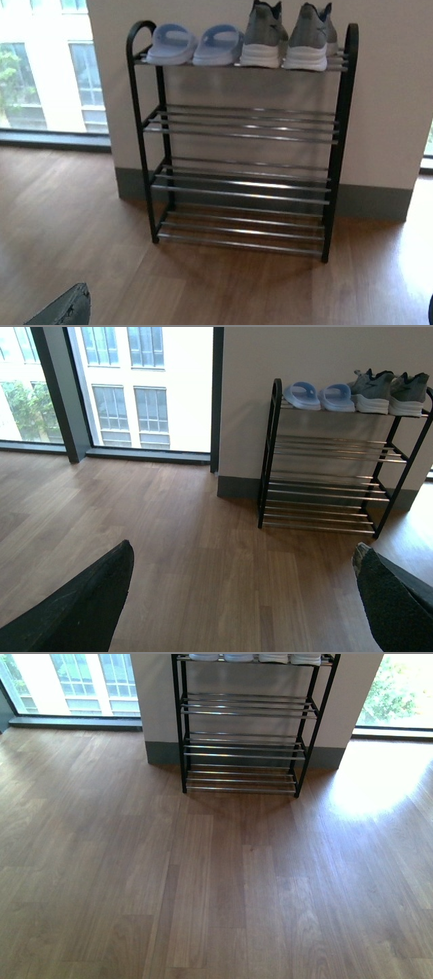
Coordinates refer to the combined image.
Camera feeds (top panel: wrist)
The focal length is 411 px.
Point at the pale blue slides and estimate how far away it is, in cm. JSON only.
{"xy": [193, 45], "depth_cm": 93.8}
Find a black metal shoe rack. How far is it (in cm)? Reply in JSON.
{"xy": [341, 123], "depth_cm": 95.6}
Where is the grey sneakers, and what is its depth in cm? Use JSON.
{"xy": [309, 32], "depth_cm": 84.1}
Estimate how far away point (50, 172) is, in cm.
153.6
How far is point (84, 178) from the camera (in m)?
1.486
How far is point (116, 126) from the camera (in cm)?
125.6
